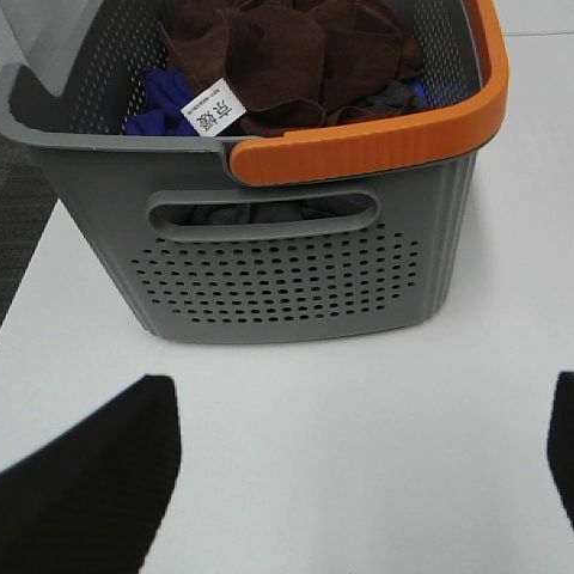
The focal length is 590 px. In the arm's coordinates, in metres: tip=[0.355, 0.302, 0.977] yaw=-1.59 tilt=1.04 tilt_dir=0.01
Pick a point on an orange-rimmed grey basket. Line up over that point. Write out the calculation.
Orange-rimmed grey basket: pixel (378, 139)
Going straight down, the gripper lands: below the image
Error right in the image ≈ 0.006 m
Error up in the image ≈ 0.163 m
Image right, in the arm's axes = (cos(yaw), sin(yaw)) = (cos(-1.59), sin(-1.59)) = (-0.019, -1.000)
Image up, in the arm's axes = (-sin(yaw), cos(yaw)) = (1.000, -0.019)
Move = error right * image right + error up * image up = 0.006 * (-0.019, -1.000) + 0.163 * (1.000, -0.019) = (0.163, -0.009) m
Target = tip + move = (0.355, 0.302) + (0.163, -0.009) = (0.518, 0.293) m
Distance to move = sqrt(0.163^2 + (-0.009)^2) = 0.163 m
Lined up already (within 0.02 m)? 0.163 >= 0.02, so no
